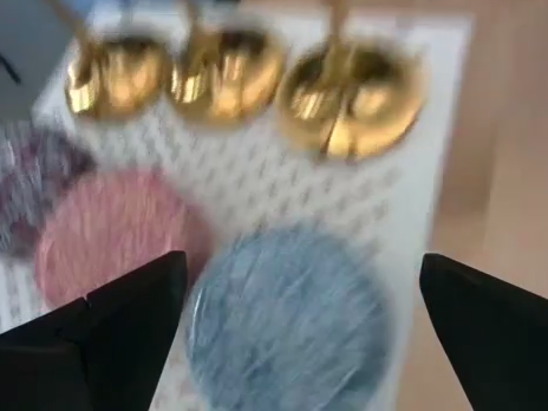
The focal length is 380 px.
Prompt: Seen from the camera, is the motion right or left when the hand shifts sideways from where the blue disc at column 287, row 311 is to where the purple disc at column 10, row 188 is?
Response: left

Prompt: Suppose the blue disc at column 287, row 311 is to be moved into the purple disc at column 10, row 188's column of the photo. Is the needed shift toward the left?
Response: yes

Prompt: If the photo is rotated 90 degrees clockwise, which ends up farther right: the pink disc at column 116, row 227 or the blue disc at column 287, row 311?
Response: the pink disc

